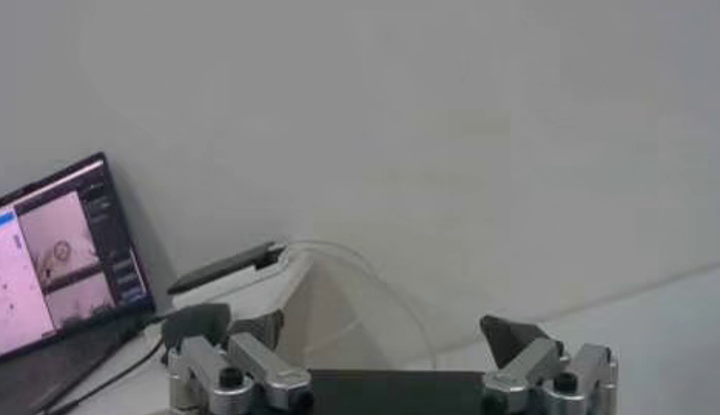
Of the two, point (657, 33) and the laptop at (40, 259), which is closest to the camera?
That would be point (657, 33).

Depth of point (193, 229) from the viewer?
Looks like 30.8 in.

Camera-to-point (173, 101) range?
It's 29.2 in away.

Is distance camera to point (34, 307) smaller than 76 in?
yes

